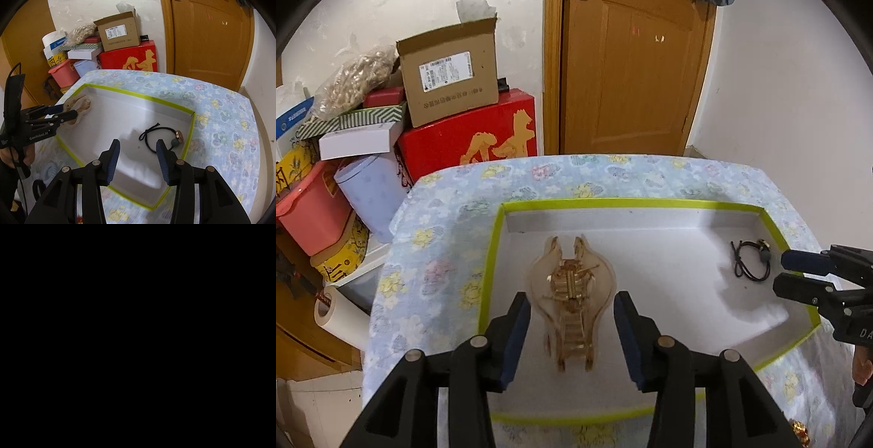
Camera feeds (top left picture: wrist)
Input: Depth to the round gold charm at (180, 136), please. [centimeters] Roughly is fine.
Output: About 15 centimeters.
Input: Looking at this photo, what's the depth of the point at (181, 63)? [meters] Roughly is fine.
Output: About 0.74 meters.
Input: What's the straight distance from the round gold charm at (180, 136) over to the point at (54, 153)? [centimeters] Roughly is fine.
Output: About 26 centimeters.
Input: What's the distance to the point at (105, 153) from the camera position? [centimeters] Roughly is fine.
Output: About 9 centimeters.
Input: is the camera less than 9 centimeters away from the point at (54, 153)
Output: No.
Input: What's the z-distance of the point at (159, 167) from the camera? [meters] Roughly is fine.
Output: About 0.14 meters.
